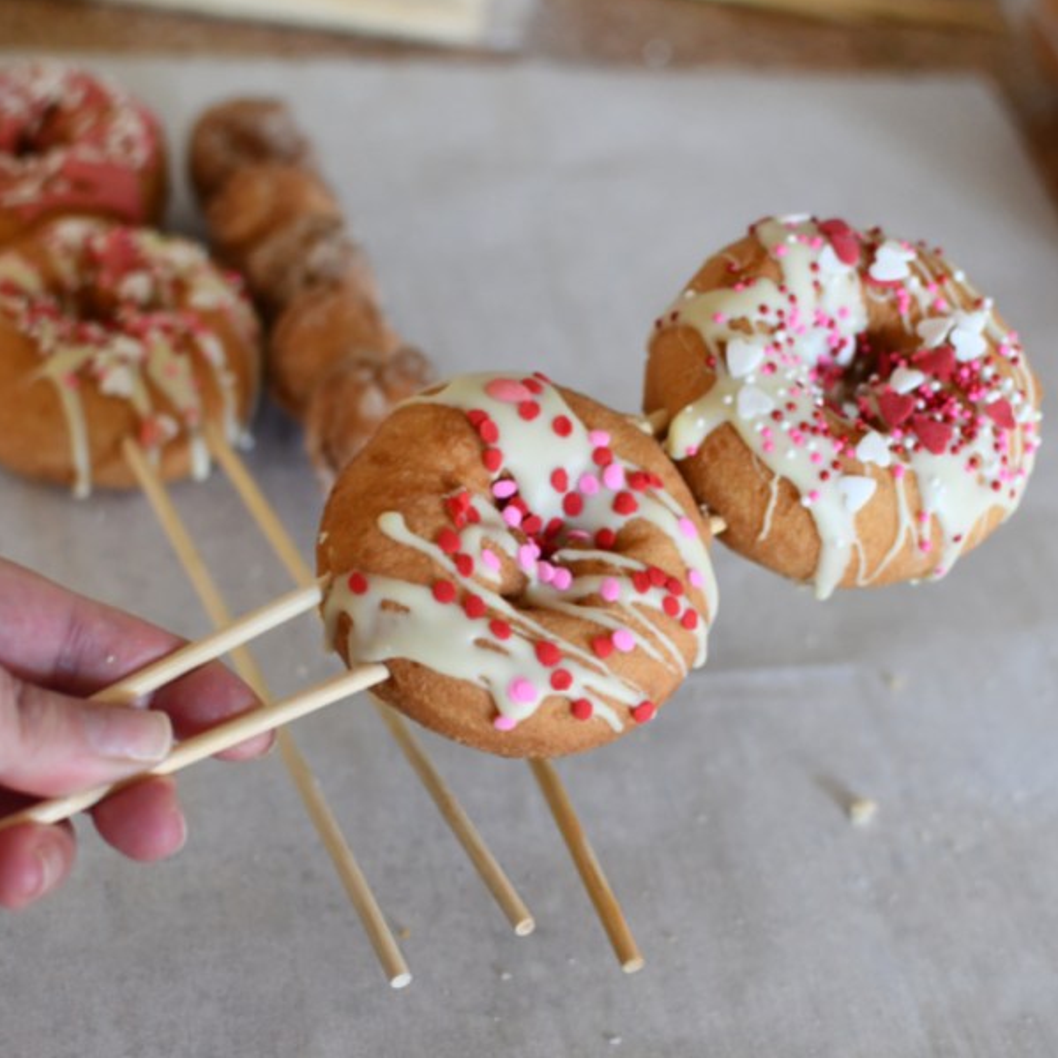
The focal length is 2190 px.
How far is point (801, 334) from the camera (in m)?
0.49
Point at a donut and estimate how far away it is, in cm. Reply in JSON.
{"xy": [845, 403], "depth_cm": 50.3}
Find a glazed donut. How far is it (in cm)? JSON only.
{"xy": [516, 566], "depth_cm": 44.8}
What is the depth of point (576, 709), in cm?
43.6
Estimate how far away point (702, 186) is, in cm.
72.4
